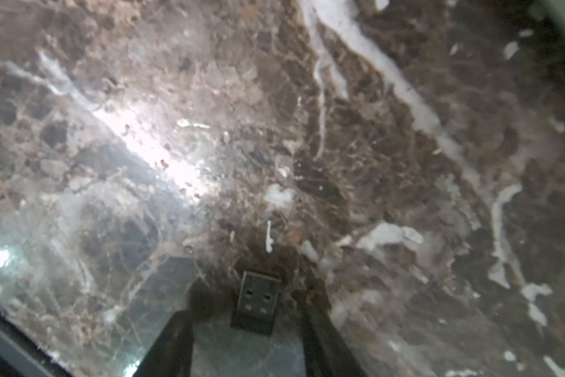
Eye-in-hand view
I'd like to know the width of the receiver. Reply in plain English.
The estimated width of the receiver is 0.014 m.
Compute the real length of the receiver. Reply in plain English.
A ruler laid along the receiver would read about 0.021 m.
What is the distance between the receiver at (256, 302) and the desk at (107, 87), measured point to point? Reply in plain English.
As the crow flies, the receiver to the desk is 0.080 m.
